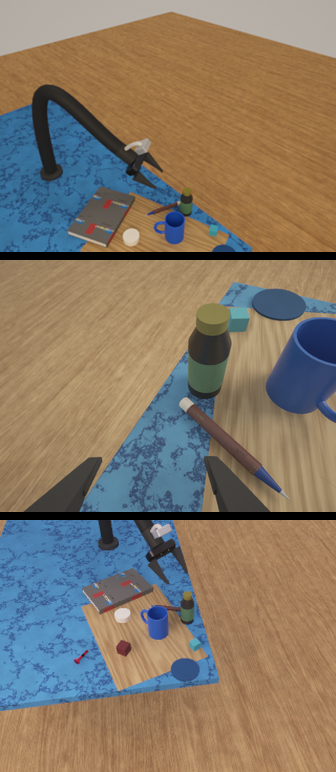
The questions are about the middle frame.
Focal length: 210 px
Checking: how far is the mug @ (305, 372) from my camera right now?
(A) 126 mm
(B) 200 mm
(B)
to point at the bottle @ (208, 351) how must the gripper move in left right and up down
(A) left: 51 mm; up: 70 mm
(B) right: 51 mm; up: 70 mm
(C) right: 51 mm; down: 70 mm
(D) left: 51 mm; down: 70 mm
(B)
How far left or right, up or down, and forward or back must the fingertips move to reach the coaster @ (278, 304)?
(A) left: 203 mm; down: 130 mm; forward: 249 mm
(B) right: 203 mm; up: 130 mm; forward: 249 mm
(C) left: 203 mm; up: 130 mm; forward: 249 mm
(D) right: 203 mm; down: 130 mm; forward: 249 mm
(B)
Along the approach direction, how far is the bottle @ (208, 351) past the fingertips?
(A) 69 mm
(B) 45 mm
(A)
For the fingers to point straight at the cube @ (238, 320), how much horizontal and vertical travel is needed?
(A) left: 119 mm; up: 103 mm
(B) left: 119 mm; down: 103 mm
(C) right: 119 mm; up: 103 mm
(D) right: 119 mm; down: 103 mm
(C)
